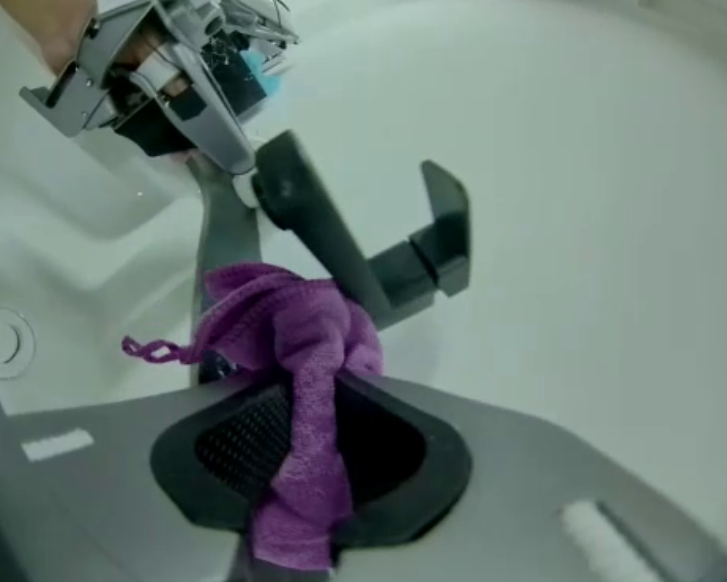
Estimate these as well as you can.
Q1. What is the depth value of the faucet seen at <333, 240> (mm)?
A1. Around 82 millimetres.

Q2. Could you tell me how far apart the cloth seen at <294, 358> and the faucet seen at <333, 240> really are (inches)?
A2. ~2.1 inches

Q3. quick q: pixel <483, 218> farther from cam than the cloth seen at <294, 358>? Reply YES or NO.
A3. YES.

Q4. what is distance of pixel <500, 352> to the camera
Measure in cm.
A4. Approximately 17.8 centimetres.

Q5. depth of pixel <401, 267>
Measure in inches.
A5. The camera is 5.9 inches from pixel <401, 267>.

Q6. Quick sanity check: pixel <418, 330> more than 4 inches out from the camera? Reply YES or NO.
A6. YES.

